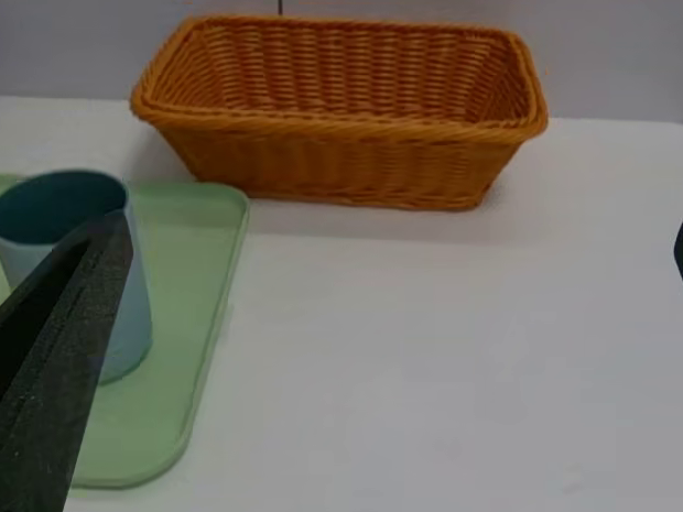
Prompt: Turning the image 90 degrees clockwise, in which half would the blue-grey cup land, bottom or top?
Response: Top

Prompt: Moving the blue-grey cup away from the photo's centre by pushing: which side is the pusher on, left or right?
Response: Right

